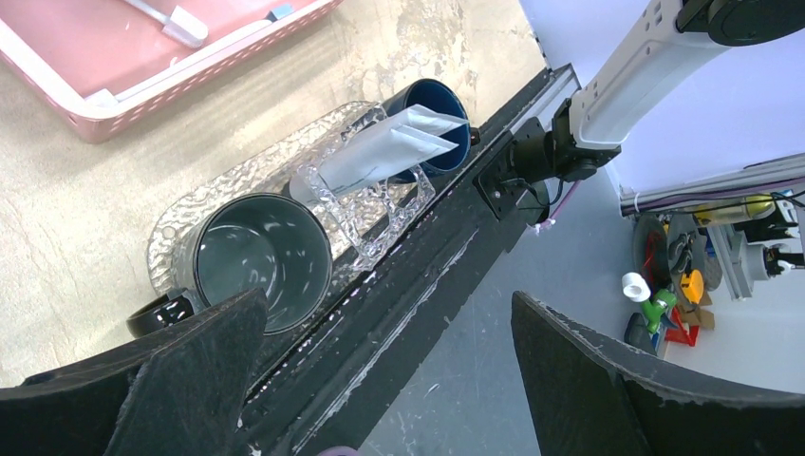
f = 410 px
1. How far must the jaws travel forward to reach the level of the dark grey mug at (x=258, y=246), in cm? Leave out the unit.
12.9
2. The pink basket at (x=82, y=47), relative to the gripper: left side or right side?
left
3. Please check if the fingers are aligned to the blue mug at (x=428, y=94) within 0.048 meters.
no
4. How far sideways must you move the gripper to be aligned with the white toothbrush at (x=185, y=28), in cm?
left 16.3
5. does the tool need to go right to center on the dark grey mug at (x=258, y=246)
no
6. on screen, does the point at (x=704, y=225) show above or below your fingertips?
above
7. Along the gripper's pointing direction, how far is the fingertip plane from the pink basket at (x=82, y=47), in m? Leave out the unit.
0.202
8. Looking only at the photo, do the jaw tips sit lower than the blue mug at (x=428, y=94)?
yes
